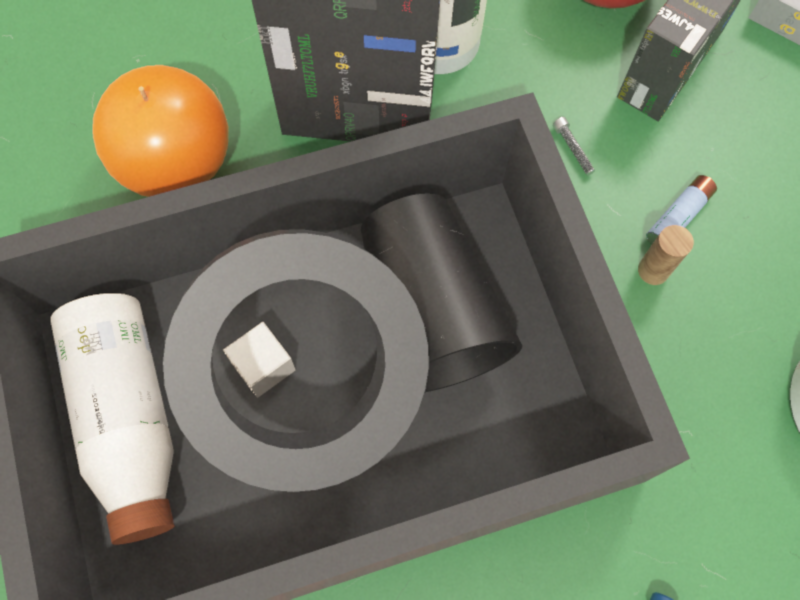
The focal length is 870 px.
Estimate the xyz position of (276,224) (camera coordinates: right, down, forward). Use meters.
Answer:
(-0.067, -0.041, 0.476)

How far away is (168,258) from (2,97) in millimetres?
170

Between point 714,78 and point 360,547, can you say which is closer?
point 360,547

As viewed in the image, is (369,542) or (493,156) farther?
(493,156)

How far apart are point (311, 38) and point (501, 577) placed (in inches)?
11.36

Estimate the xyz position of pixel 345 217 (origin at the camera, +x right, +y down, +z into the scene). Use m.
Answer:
(-0.031, -0.047, 0.494)

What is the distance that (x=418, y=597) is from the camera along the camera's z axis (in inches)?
17.38

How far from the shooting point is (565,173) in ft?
1.442

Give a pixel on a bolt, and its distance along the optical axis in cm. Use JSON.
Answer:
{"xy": [573, 144], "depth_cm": 52.3}

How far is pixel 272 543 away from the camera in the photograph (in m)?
0.447

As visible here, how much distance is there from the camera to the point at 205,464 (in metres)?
0.460

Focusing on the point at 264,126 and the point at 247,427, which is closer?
the point at 247,427

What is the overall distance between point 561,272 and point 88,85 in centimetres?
31.3

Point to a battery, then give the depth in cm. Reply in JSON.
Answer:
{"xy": [685, 206], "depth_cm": 50.1}

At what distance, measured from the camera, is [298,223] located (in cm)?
48.3

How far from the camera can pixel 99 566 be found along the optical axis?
0.442 m

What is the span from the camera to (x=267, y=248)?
371 millimetres

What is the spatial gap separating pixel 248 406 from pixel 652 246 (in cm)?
23.6

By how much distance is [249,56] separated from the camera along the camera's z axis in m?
0.549
